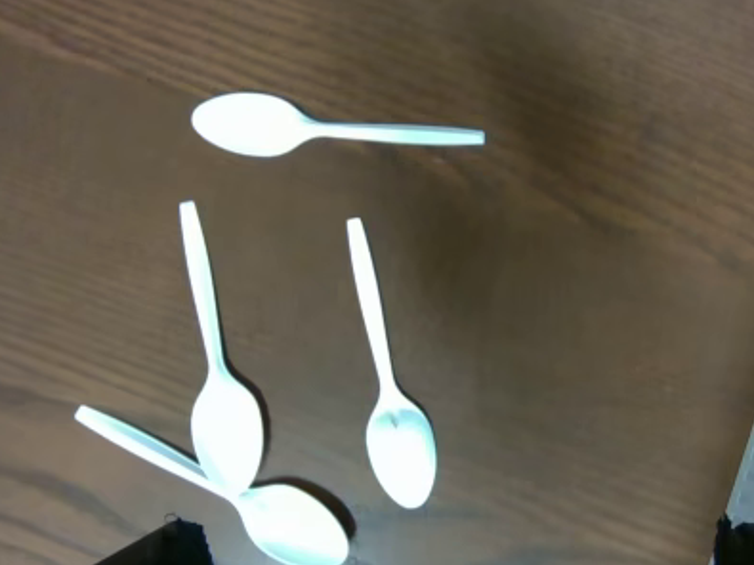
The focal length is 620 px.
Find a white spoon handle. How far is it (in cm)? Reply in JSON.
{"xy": [191, 228], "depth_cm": 35.8}
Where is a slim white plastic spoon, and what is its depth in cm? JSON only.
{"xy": [293, 527], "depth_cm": 33.7}
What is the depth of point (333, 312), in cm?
36.0
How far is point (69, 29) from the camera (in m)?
0.37
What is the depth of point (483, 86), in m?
0.39
